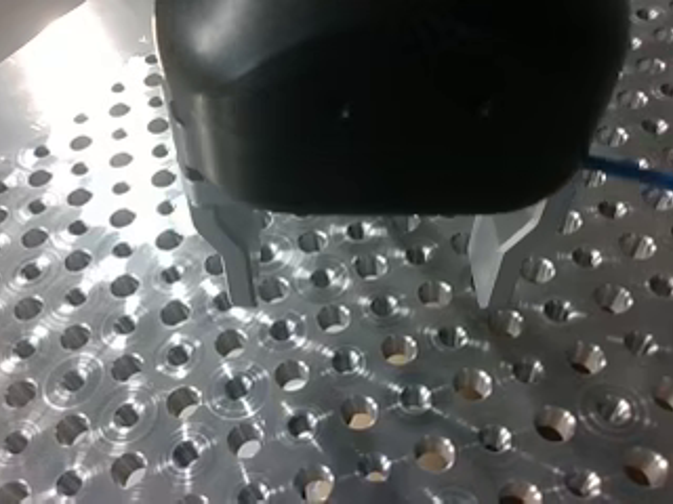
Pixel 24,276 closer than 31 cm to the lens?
Yes
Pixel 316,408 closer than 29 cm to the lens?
Yes
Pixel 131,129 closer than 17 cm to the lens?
No
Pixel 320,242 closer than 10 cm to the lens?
No
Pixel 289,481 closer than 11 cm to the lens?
No
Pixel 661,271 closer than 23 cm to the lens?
Yes
